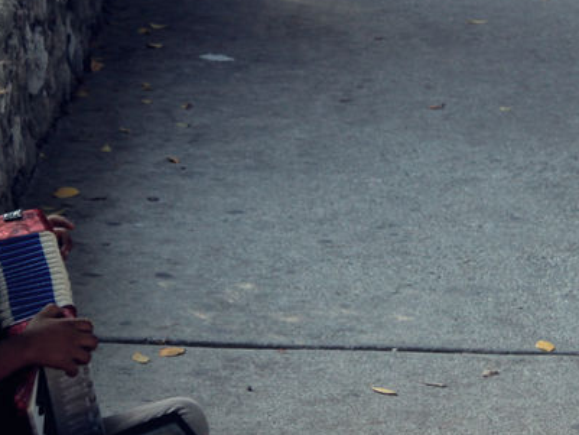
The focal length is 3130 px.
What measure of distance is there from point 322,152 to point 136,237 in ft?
4.68

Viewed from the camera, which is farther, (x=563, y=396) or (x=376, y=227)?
(x=376, y=227)

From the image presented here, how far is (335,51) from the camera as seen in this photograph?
1223cm

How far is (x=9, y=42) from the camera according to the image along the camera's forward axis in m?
9.11

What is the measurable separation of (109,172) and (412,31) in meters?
3.00

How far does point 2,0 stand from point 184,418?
2.91 meters

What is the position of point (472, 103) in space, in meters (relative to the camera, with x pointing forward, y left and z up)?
(11.28, -0.66, 0.41)

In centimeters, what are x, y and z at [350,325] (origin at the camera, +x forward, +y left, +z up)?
(818, -16, -28)

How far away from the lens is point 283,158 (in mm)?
10285

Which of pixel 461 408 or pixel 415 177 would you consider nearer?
pixel 461 408

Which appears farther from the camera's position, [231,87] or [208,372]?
[231,87]

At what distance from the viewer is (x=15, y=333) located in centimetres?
590

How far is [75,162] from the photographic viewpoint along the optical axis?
33.2ft

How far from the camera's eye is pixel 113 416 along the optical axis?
256 inches

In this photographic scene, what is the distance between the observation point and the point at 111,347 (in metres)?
7.86

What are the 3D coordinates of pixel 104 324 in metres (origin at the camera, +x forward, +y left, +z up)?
(8.09, 0.48, -0.28)

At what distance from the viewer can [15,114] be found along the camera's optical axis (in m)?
9.27

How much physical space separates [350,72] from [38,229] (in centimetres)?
577

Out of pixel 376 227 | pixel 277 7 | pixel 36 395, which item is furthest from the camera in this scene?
pixel 277 7

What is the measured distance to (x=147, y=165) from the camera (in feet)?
33.1

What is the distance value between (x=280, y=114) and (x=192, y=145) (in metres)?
0.65

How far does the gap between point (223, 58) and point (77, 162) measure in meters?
1.98

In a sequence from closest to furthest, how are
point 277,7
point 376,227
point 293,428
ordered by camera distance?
point 293,428, point 376,227, point 277,7
